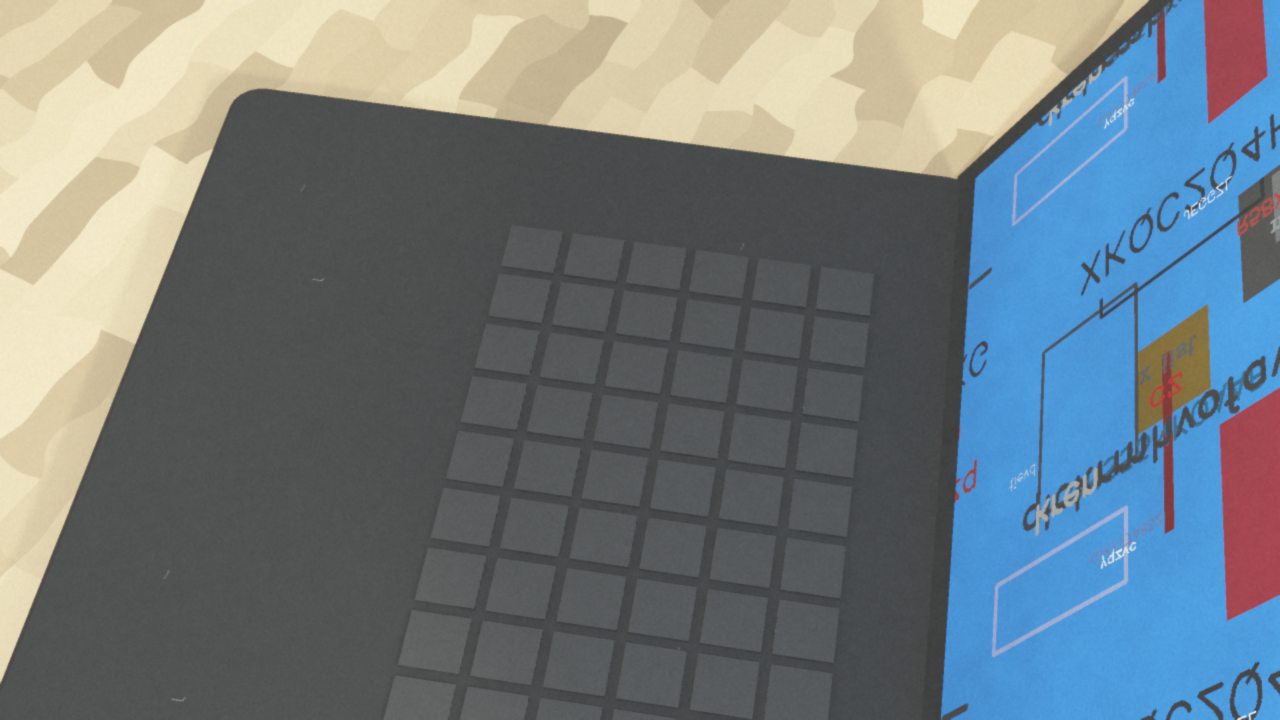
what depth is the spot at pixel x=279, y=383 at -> approximately 512 millimeters
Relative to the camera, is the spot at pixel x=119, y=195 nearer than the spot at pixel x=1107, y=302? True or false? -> false
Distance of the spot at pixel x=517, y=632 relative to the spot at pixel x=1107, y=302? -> approximately 173 millimeters
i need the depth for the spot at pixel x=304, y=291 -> approximately 531 millimeters
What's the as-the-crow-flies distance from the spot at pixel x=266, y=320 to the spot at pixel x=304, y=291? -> approximately 15 millimeters
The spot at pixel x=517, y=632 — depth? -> approximately 467 millimeters
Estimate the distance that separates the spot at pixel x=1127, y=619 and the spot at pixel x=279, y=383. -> approximately 247 millimeters
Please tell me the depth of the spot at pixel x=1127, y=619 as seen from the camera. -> approximately 392 millimeters
